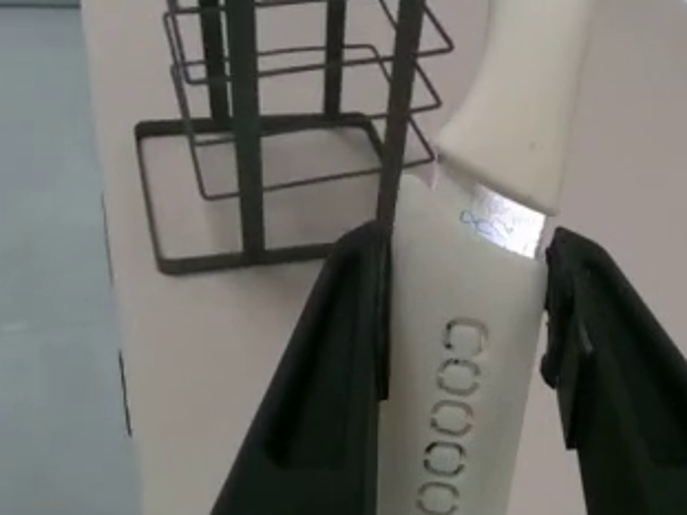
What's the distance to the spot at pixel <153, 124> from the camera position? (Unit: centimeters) 45.8cm from the camera.
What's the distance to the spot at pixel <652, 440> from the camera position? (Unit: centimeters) 8.2cm from the camera.
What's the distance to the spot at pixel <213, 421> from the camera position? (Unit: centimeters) 33.3cm from the camera.
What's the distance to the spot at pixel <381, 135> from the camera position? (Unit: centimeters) 47.5cm from the camera.
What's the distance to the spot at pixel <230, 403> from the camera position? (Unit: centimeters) 33.9cm from the camera.
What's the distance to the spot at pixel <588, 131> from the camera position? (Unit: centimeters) 50.4cm from the camera.
